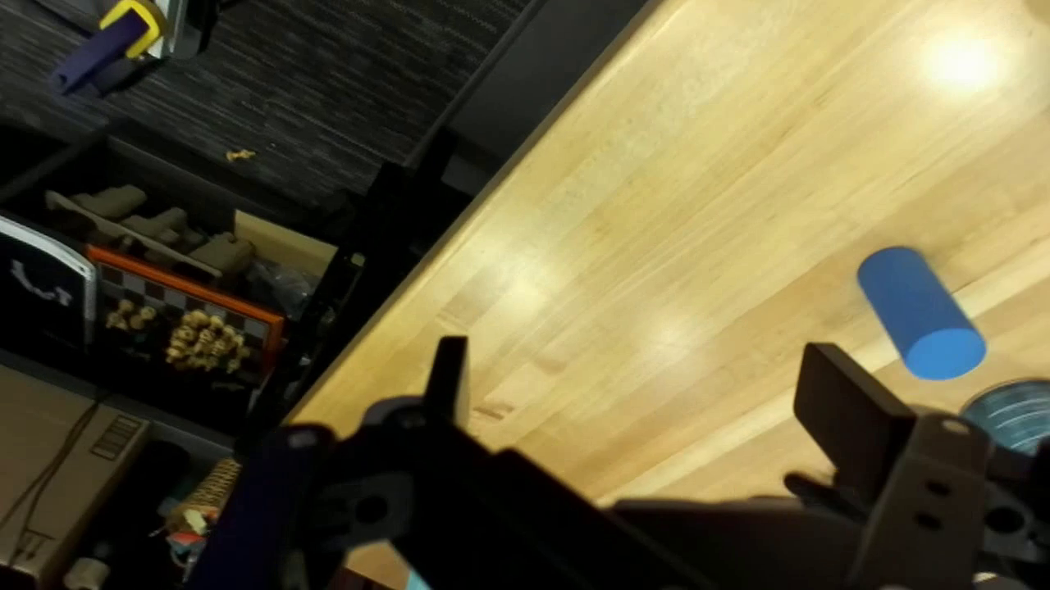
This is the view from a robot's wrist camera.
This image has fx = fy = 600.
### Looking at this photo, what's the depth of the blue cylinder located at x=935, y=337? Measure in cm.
Approximately 31.0 cm.

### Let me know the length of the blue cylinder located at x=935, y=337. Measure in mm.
Approximately 83 mm.

